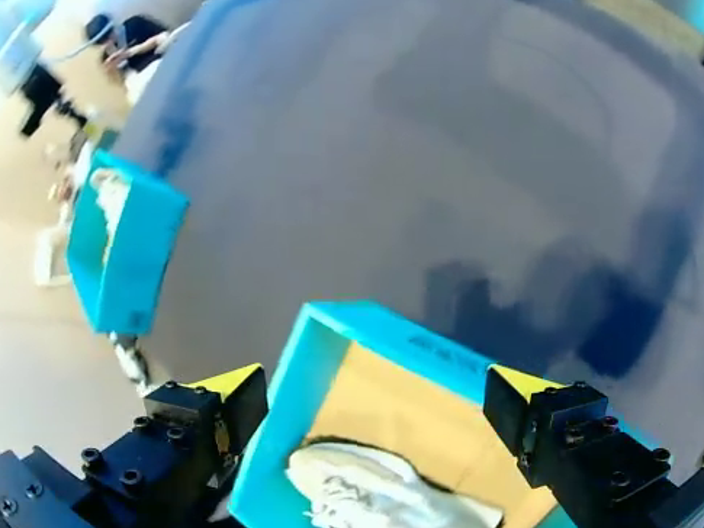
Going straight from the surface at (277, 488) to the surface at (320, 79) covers 0.627 m.
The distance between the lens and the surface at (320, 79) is 0.447 m.
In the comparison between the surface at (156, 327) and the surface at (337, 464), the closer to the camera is the surface at (337, 464).
